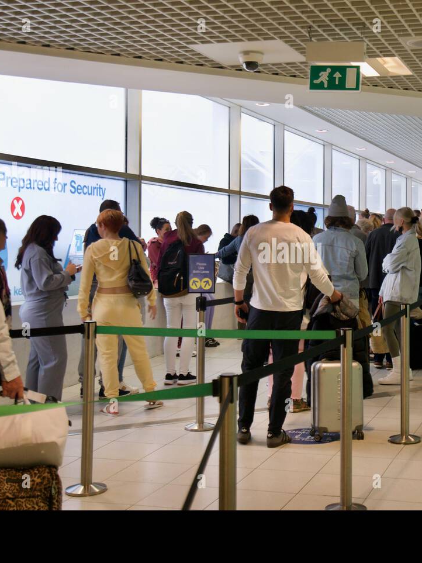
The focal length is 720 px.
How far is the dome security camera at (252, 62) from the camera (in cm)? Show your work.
Opposite edges: (239, 57), (263, 57)
True size ≈ 20.0 cm
Size in the image = 263 - 239 = 24 px
Depth = focal length · true size / size in the image = 720 · 20.0 / 24 = 600.0 cm
